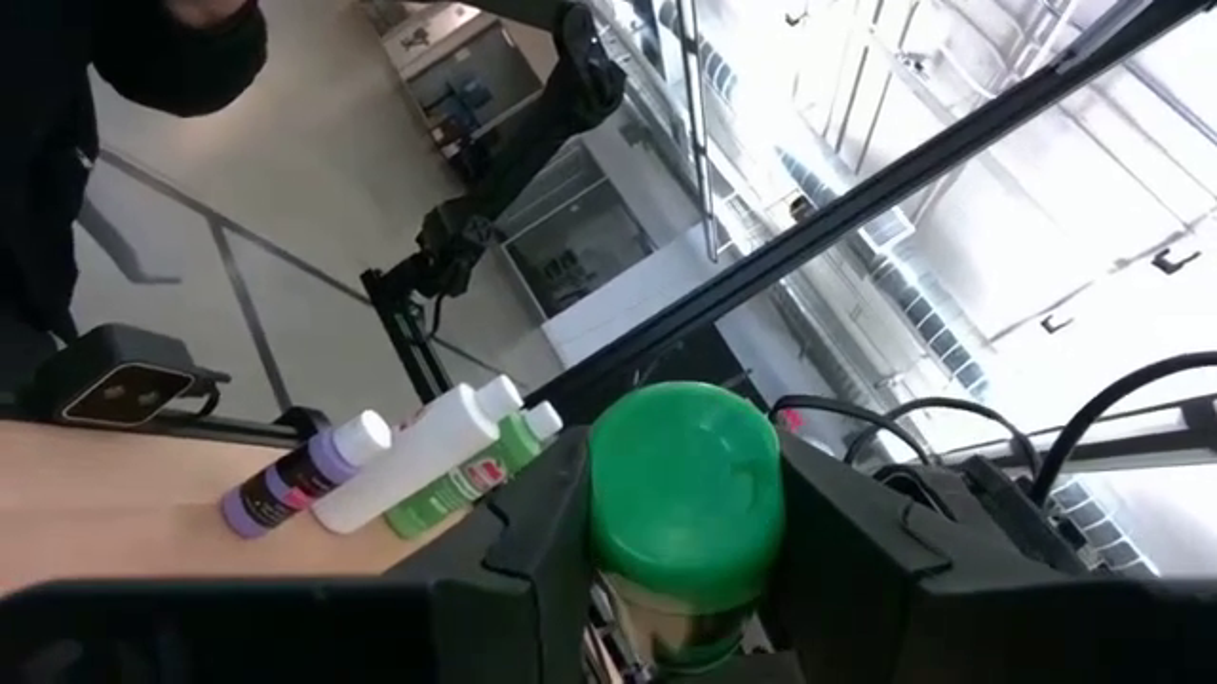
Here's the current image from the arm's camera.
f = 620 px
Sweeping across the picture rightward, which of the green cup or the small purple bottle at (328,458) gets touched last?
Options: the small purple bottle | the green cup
the green cup

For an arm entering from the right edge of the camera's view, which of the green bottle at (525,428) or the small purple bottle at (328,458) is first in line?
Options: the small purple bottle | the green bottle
the green bottle

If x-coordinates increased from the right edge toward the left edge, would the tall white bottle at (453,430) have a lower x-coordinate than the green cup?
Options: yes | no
no

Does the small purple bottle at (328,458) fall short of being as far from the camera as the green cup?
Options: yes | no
no

